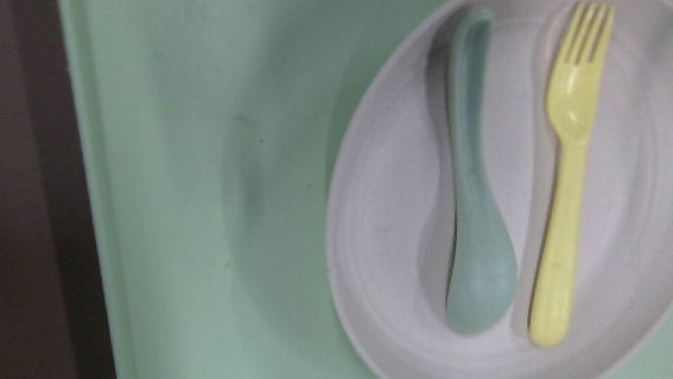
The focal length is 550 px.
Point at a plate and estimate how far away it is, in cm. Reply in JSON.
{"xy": [388, 234], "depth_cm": 27.4}
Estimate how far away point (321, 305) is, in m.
0.277
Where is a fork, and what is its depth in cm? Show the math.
Location: (567, 174)
Endpoints: (538, 344), (588, 1)
Size in the image = √((588 - 538)² + (344 - 1)²) = 347 px
Actual size ≈ 17.5 cm
Depth = focal length × actual size / size in the image = 550 × 17.5 / 347 = 27.7 cm
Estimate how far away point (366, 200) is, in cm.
26.6
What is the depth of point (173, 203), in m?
0.248
